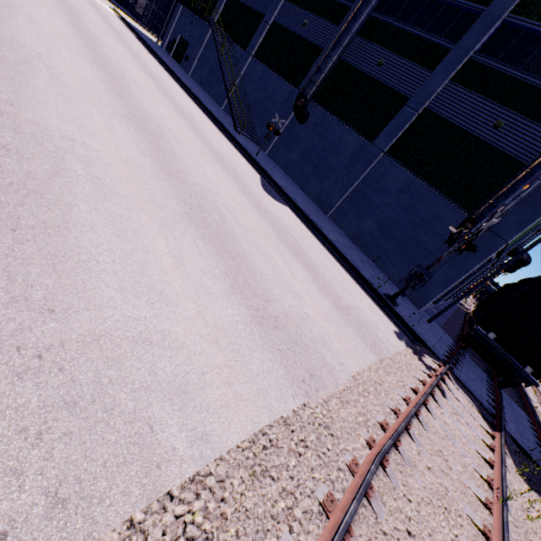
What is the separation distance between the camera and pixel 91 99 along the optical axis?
7.90m

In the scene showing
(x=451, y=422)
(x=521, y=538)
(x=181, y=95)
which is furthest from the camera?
(x=181, y=95)

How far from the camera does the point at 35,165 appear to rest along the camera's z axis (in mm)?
4398

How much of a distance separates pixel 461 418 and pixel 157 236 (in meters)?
9.07

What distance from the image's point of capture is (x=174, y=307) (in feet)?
13.3

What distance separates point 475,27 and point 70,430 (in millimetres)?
21410

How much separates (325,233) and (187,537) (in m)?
12.5

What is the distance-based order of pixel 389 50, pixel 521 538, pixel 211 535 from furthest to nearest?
pixel 389 50
pixel 521 538
pixel 211 535

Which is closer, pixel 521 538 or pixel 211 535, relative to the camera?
pixel 211 535

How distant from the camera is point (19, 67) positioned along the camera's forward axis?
21.3 feet

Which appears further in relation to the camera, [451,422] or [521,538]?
[451,422]

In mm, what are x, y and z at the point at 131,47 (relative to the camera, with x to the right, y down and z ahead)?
(-10137, -16237, 19719)

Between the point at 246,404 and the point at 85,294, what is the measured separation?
246cm

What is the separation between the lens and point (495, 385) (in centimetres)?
1250

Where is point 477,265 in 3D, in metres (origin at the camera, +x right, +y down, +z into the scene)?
(9.97, -0.22, 13.05)

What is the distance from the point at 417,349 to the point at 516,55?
14887mm

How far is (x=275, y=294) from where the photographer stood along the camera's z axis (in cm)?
630

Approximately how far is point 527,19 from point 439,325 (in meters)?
15.5

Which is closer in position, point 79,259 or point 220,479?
point 220,479

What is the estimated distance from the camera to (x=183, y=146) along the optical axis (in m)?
10.1

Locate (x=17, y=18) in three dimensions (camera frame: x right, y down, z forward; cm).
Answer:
(-837, -834, 895)

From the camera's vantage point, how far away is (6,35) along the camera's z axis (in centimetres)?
740

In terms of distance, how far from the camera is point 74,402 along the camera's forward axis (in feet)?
8.05
